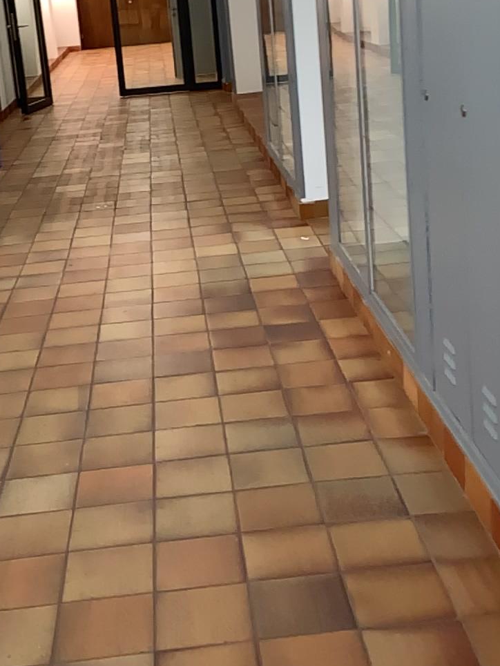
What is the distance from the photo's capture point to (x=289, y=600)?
115 inches

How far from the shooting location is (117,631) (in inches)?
112

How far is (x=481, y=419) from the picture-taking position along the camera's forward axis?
318 cm

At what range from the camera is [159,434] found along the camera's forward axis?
392 cm

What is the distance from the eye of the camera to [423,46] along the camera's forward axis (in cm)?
326

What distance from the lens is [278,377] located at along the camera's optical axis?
436 cm

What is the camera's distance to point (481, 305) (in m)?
3.02

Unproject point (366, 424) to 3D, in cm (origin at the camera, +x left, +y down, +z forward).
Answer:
(-40, 31, 391)

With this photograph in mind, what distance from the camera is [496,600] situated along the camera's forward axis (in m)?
2.86

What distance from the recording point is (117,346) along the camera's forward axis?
4781 millimetres
